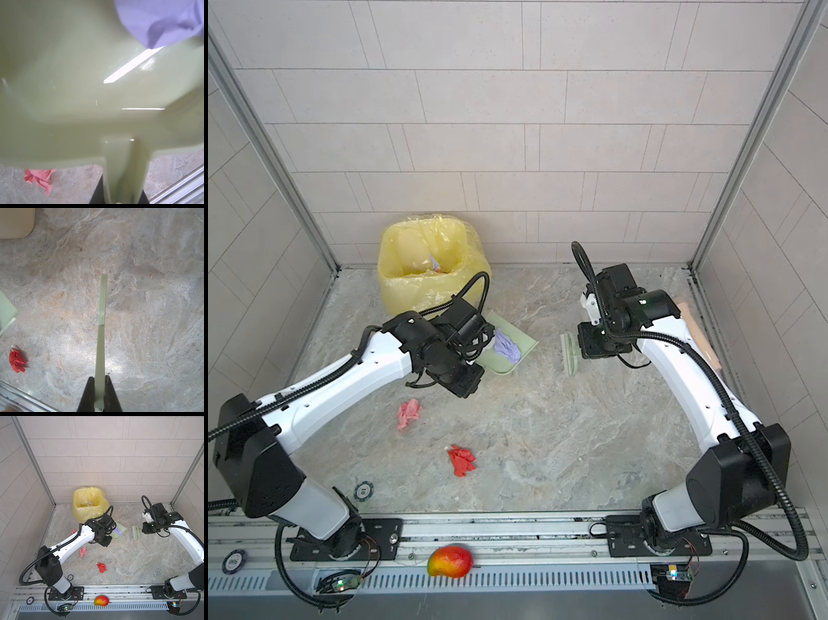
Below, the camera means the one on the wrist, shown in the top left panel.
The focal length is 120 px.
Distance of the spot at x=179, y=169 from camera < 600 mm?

yes

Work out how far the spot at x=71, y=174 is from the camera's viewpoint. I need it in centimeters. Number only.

25.3

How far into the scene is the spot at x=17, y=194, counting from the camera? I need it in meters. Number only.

0.261

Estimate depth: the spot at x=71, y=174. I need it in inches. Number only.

10.0

